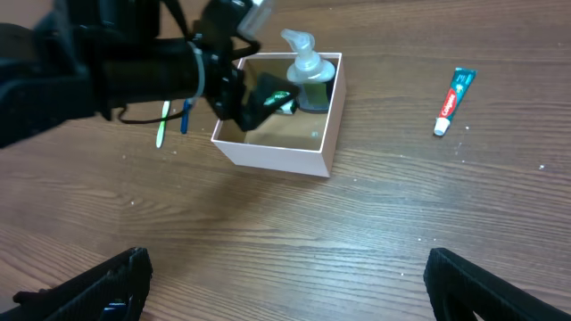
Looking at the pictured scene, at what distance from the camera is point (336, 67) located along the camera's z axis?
1.626 ft

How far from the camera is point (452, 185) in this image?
44.4cm

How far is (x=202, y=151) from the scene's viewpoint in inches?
23.64

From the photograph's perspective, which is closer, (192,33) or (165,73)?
(165,73)

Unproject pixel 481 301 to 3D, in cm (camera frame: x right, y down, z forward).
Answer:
(4.7, 3.4, 6.8)

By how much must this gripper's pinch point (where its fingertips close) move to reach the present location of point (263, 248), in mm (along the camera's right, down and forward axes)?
(-32, 114, 387)

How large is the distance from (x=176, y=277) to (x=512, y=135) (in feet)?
1.976

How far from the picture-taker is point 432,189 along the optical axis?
45.0cm

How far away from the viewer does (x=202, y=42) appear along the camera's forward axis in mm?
296

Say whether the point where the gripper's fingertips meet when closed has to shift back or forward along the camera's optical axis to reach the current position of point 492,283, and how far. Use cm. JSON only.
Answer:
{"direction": "back", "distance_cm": 2.8}

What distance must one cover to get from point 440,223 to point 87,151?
0.761 m

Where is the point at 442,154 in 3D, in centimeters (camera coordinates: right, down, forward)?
(25.9, -0.7, 46.9)

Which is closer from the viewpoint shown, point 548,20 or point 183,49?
point 183,49

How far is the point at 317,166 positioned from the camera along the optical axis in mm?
464

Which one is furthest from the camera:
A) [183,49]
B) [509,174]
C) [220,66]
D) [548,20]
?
[548,20]

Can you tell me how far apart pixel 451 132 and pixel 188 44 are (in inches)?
16.87

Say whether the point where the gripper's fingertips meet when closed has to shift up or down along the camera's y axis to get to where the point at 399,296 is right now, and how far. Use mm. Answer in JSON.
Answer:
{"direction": "down", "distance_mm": 158}

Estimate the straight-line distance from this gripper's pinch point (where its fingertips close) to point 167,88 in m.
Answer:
0.228

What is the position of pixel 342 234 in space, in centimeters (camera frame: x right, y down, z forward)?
(9.4, 11.9, 45.9)

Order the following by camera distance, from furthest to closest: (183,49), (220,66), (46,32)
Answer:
(220,66), (183,49), (46,32)

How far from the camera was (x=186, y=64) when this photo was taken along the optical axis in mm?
274

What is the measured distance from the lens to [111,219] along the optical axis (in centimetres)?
58.8

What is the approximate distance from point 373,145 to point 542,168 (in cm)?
24.3

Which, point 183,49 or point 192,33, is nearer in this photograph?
point 183,49

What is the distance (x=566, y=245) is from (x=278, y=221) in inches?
15.64

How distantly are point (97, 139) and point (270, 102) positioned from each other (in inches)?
22.69

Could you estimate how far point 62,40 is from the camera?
0.214m
